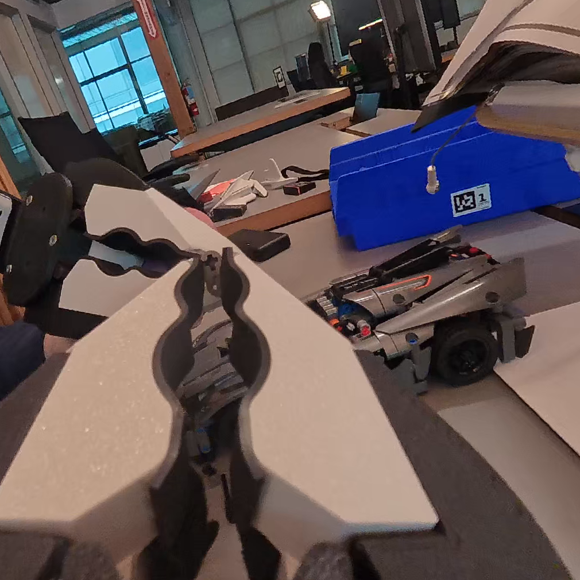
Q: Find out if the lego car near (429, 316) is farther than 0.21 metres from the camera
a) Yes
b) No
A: a
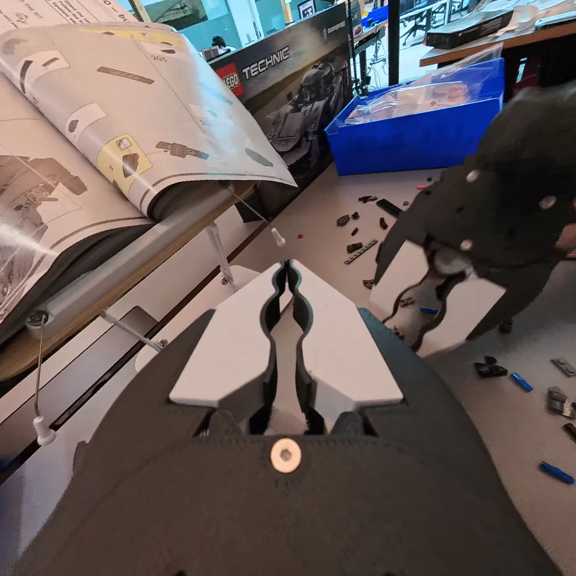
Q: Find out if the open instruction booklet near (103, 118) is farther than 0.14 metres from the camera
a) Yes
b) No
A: a
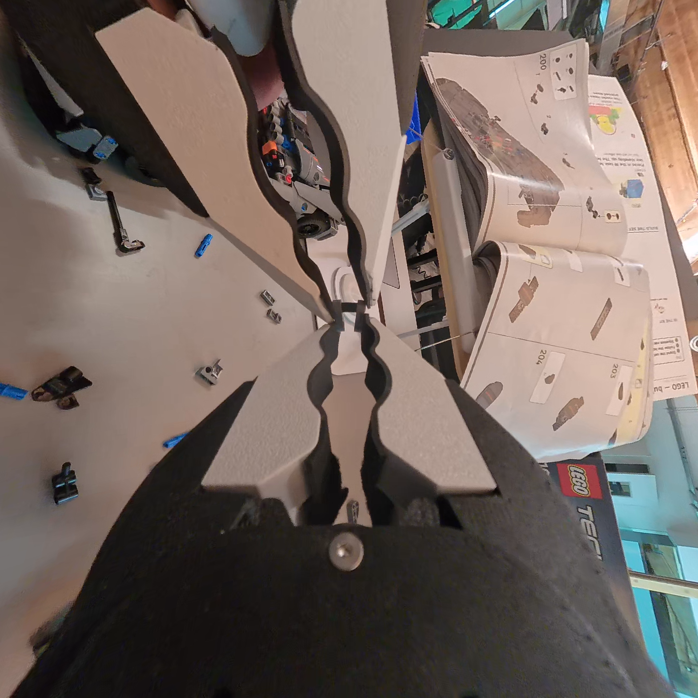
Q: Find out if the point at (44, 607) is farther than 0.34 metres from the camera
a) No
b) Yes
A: a
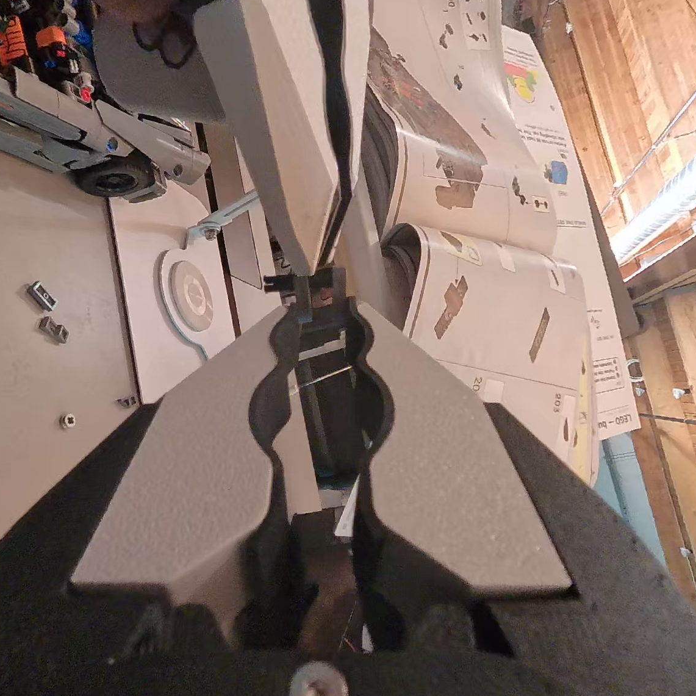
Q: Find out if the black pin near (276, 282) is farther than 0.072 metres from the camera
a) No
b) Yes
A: b
